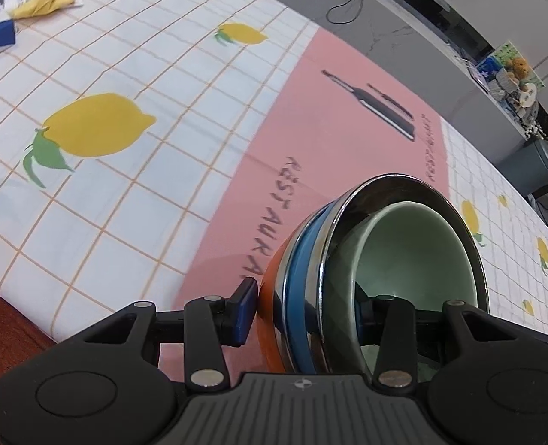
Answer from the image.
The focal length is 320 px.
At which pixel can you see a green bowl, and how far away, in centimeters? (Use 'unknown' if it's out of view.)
413,248, 16.1 cm
